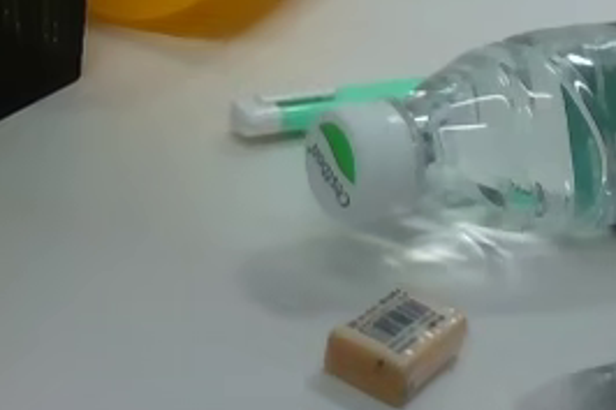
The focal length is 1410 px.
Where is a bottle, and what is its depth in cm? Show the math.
Location: (568, 128)
Opposite edges: (572, 29), (599, 229)
Apparent size = √((599 − 572)² + (229 − 29)²) = 202 px
Real size ≈ 5.7 cm
Distance from the camera = focal length × real size ÷ apparent size = 1410 × 5.7 ÷ 202 = 39.8 cm
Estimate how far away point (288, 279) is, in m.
0.386
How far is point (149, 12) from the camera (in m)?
0.508
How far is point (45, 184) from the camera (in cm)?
41.6
